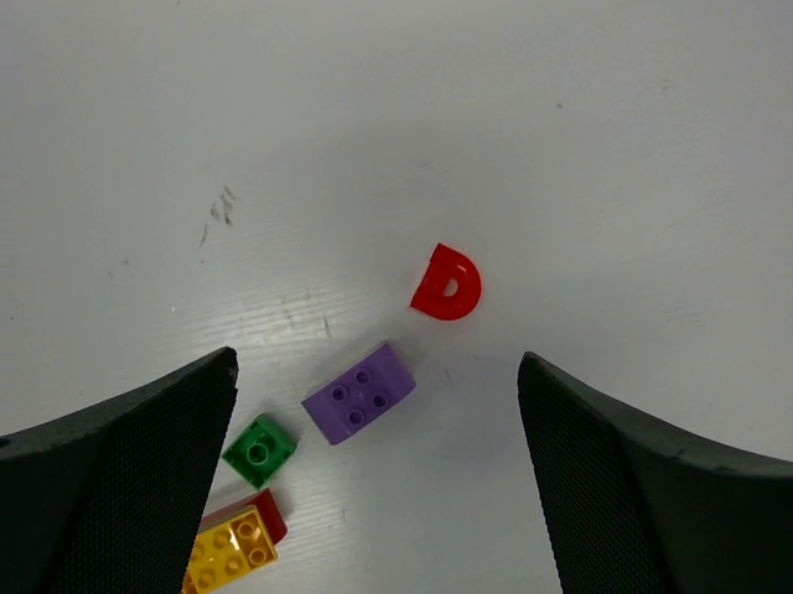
Which sideways direction, as seen in the image, moves the gripper toward the purple brick located at 359,394? Answer: Left.
Can you tell me which way the gripper should slide sideways to avoid the small green brick located at 260,451? Answer: Right.
The purple brick located at 359,394 is the target. Which way does the yellow brick located at 229,552 have to move in the image to reach it, right or left? Answer: Right.
Judging by the image, which way, down or up, should the yellow brick located at 229,552 go to reach the small green brick located at 260,451? Answer: Up.
Moving the purple brick located at 359,394 toward the yellow brick located at 229,552: up or down, as seen in the picture? Answer: Down.
